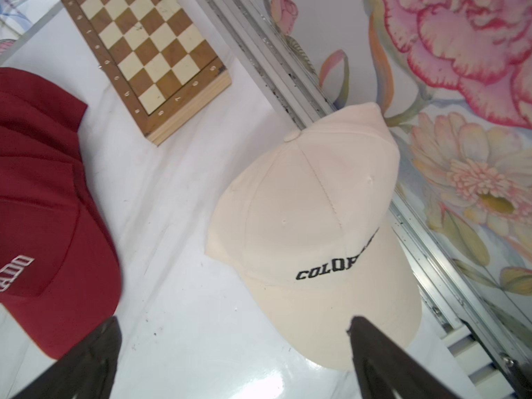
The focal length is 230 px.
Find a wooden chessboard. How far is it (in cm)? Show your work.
Position in the image: (166, 73)
Opposite edges: (106, 74), (190, 20)
Span in the image = √((190 − 106)² + (74 − 20)²) = 100 px
Real span ≈ 12.0 cm
Depth = focal length × real span / span in the image = 230 × 12.0 / 100 = 27.6 cm
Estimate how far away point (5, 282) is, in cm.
23.0
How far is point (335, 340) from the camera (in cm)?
24.9
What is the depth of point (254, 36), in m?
0.33
